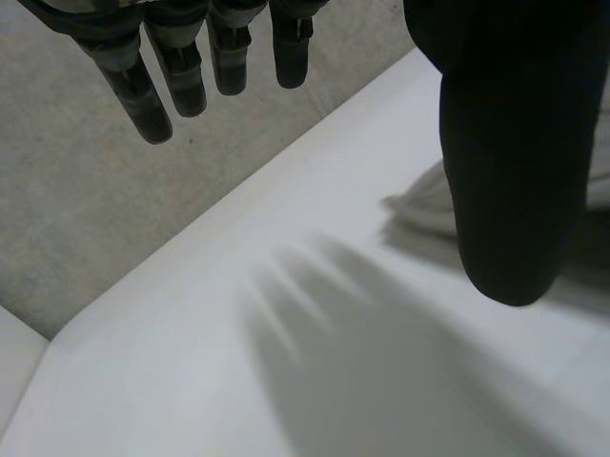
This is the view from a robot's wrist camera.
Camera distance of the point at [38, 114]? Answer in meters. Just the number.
0.500

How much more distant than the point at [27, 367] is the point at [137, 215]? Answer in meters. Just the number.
0.101

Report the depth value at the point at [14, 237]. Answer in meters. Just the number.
0.525

